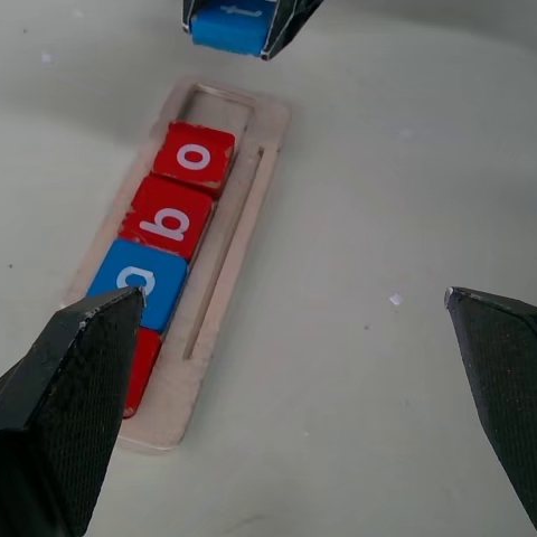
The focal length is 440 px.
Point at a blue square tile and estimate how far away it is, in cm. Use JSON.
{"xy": [233, 26], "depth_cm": 16.7}
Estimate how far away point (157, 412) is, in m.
0.154
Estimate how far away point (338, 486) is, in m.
0.154
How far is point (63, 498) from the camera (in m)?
0.065
